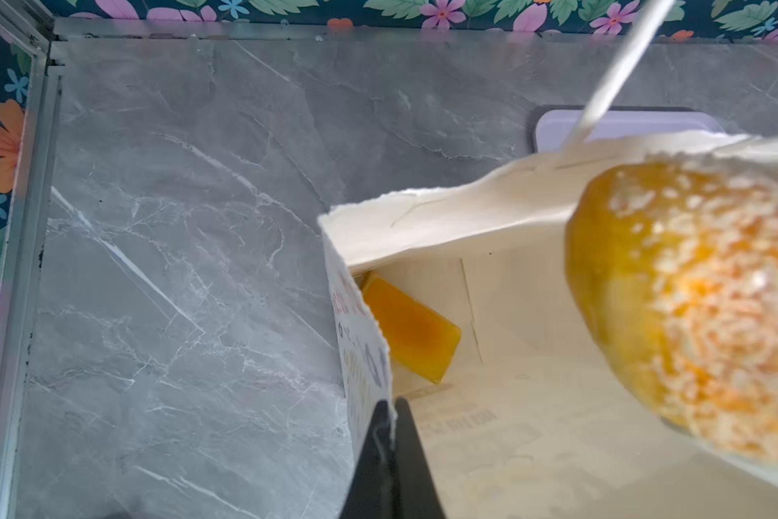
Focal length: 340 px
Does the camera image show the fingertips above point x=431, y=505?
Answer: yes
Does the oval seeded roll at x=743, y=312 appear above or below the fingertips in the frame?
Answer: above
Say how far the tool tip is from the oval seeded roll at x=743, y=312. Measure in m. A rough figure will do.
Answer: 0.08 metres
